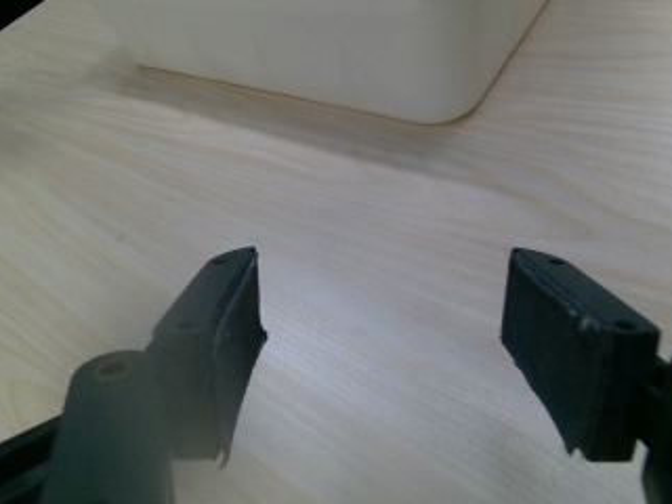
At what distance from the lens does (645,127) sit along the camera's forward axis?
0.20 m

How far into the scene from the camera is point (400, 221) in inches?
7.82

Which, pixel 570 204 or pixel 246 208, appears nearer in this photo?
pixel 570 204

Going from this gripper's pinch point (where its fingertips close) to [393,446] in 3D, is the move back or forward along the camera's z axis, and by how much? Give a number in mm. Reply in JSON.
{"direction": "forward", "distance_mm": 33}

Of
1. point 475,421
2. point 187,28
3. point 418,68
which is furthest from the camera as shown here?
point 187,28

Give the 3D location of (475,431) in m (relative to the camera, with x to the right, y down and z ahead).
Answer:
(0.044, 0.056, 0.142)

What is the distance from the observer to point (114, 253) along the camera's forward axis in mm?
234

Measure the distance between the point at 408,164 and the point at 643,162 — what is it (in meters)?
0.10

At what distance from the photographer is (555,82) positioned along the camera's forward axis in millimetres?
226

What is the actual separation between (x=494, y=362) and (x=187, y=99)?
256 mm

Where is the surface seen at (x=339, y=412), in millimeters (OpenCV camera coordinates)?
(1, 55, 156)

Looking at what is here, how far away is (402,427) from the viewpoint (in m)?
0.15

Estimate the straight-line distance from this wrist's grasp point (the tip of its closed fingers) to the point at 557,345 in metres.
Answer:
0.04

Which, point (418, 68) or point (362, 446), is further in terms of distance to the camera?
point (418, 68)

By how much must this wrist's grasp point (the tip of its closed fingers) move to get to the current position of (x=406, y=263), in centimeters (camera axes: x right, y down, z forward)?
(1.8, -0.2, 7.3)

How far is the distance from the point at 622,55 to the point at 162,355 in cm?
25.6

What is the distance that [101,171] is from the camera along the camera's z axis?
0.28 metres

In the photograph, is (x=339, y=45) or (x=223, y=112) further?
(x=223, y=112)

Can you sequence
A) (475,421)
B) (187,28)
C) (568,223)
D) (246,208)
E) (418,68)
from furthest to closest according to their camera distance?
(187,28)
(246,208)
(418,68)
(568,223)
(475,421)

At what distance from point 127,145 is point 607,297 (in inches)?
11.41

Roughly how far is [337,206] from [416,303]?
6.4cm

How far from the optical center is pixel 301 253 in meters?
0.20

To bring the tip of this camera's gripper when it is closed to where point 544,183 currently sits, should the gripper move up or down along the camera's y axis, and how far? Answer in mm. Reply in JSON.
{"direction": "up", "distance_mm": 35}

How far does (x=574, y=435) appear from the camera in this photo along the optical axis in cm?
7.7

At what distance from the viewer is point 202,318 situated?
7.4 centimetres

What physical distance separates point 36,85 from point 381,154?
0.33m

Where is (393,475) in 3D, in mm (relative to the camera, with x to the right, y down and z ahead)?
(18, 69, 141)
